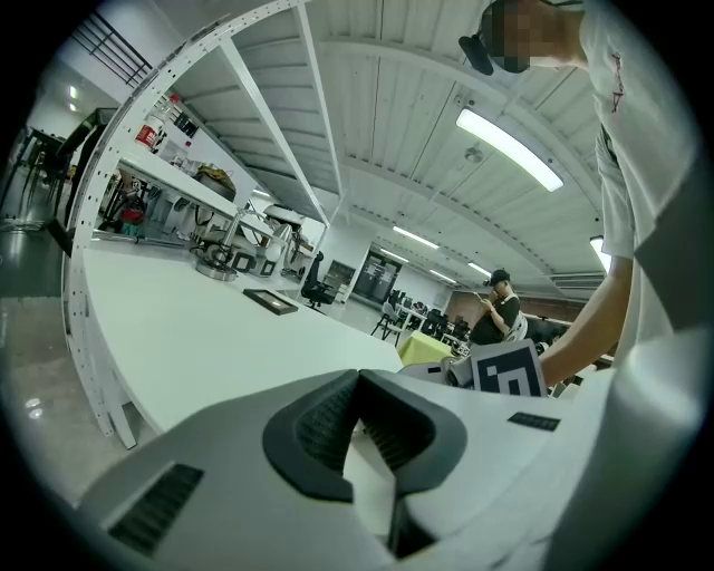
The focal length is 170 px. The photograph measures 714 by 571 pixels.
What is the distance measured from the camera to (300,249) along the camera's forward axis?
5.035 feet

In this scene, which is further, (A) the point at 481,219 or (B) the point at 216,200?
(A) the point at 481,219

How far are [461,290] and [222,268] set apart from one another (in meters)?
5.027

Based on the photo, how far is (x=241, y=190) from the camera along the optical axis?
2.969m

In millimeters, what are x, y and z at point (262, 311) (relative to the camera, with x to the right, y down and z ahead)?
(-247, 80, 416)

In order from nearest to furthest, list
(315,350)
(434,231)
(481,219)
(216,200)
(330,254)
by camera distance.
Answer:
(315,350), (216,200), (481,219), (434,231), (330,254)

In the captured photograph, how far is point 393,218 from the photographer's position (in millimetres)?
4196

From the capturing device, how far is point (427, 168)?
6.939 feet

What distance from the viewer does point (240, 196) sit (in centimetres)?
299.9

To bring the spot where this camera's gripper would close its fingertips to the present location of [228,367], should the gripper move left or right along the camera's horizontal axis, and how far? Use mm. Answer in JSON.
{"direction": "left", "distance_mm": 179}

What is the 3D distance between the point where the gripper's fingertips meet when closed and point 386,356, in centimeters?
44.2

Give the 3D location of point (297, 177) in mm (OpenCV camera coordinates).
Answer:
(-376, -685, 970)

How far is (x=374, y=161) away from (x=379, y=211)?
1.762 meters

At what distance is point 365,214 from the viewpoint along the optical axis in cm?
429.7

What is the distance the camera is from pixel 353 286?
438.4 cm

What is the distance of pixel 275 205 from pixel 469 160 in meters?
1.871

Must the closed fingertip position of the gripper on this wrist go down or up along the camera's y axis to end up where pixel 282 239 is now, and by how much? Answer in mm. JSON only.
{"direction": "up", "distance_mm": 190}

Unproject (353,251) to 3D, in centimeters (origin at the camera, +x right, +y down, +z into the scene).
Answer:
(-4.4, -81.6, 442.0)

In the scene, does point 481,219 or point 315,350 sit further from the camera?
point 481,219

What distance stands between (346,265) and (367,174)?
2.341 meters

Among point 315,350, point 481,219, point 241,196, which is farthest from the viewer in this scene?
point 241,196

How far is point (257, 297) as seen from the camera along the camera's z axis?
18.29 inches

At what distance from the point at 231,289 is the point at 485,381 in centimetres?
60.1

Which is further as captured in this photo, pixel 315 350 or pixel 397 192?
pixel 397 192

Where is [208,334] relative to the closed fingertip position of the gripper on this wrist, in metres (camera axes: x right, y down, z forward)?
(-0.247, 0.032, 0.107)

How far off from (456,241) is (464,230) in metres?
0.623

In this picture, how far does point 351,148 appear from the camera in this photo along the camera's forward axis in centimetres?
234.5
